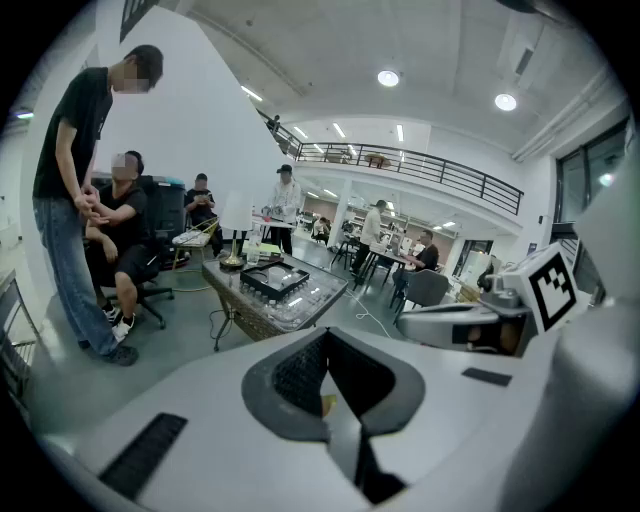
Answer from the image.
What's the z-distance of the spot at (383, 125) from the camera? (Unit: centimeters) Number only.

384.9

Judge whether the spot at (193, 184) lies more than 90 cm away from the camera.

Yes.

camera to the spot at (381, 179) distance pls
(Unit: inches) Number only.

156.4

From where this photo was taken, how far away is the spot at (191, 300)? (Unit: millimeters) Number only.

1142

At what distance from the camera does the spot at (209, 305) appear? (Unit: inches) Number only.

47.1

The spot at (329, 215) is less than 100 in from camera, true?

No.

